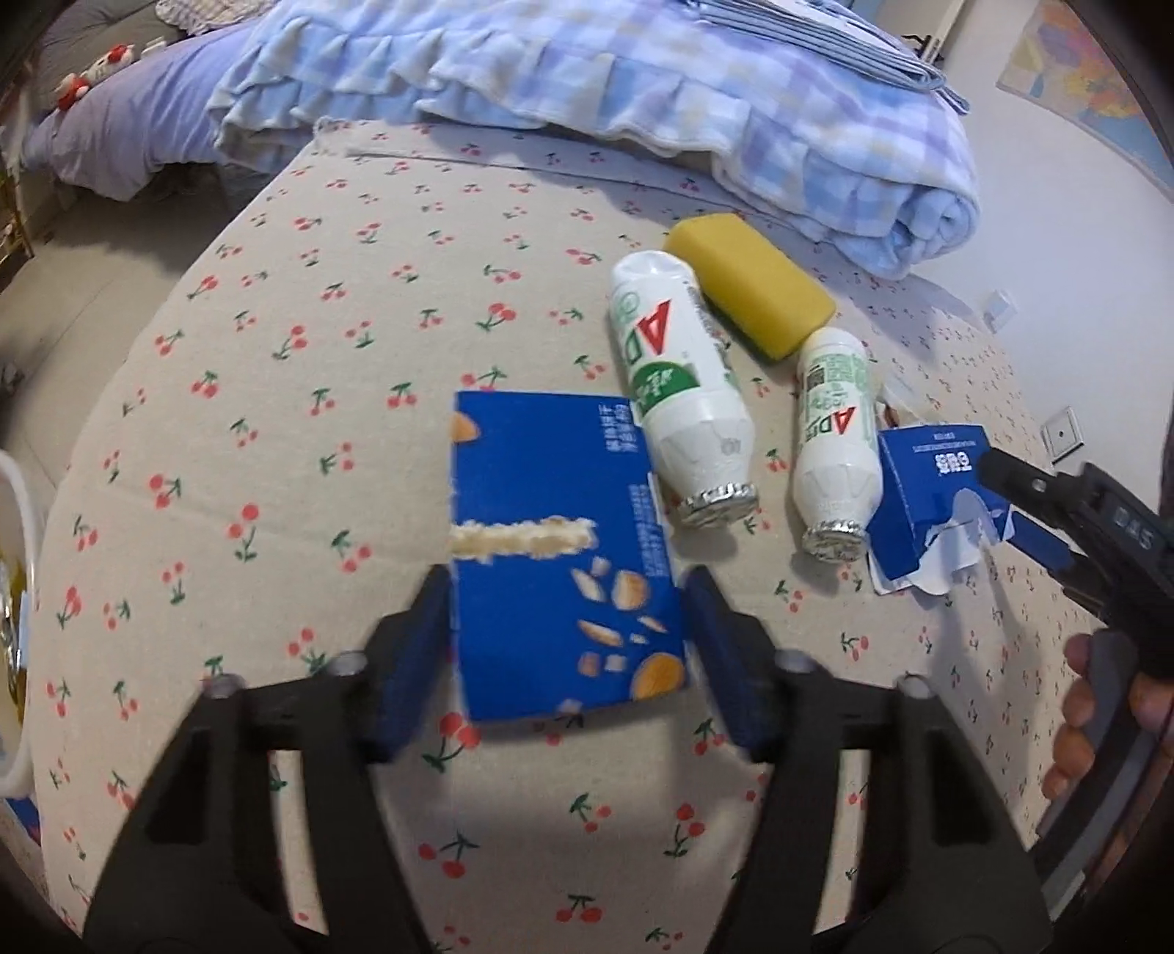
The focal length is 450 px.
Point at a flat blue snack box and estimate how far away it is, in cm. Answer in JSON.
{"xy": [558, 544], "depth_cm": 11.5}
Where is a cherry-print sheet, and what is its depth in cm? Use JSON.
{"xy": [294, 441], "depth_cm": 13.3}
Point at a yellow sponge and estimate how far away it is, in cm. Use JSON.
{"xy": [749, 287], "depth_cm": 19.0}
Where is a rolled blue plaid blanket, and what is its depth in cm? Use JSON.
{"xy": [661, 96], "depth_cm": 20.0}
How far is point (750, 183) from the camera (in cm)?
23.4
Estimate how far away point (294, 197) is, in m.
0.197
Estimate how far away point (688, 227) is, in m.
0.200
